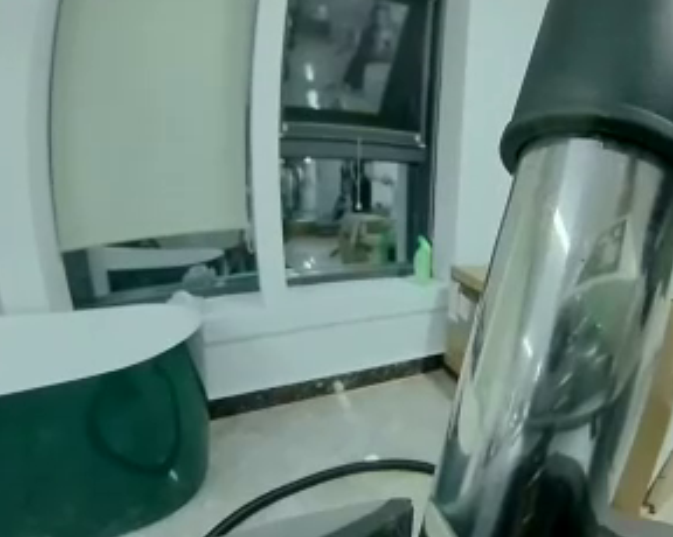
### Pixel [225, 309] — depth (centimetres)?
Approximately 145.5 centimetres.

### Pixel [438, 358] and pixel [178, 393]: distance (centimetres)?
~114.3 centimetres

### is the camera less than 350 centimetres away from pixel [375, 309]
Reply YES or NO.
YES

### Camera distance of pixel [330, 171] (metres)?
Its depth is about 1.658 metres.

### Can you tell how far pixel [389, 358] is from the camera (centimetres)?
157.3 centimetres or so.

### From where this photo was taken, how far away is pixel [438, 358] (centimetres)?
Pixel [438, 358] sits about 163.4 centimetres away.

